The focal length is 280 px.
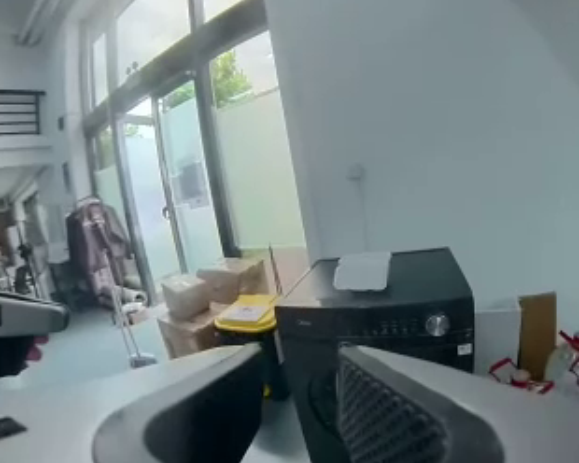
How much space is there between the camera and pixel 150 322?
285.1cm

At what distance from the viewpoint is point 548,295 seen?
1083 millimetres

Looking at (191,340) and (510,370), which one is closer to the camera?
(510,370)

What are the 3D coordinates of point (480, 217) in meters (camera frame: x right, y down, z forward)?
(0.932, -0.052, 1.207)

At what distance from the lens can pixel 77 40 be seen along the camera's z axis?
3.168 m

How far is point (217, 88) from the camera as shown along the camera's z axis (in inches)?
86.91

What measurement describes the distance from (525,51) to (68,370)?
150.17 inches

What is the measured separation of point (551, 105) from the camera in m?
0.914

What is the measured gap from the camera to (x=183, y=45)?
7.169 ft

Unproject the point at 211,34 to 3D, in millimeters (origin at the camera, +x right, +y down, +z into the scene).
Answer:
(-682, -1666, 2027)

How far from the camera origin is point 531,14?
83.1 centimetres

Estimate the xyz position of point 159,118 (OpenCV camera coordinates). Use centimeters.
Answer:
(-136.6, -115.2, 264.9)

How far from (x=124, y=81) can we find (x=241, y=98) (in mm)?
1827

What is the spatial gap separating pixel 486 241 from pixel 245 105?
1.909 m

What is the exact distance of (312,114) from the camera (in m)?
1.518

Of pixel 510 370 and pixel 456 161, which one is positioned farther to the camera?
pixel 456 161

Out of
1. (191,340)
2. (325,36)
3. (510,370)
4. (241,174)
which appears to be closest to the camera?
(510,370)

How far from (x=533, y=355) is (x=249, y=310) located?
61.85 inches

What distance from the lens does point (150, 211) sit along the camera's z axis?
3.061 metres

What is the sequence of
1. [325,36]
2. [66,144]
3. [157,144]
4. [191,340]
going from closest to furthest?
[325,36], [191,340], [157,144], [66,144]

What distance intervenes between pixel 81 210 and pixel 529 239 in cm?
405.1

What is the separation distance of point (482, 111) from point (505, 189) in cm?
39.0

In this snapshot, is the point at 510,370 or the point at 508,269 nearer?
the point at 510,370
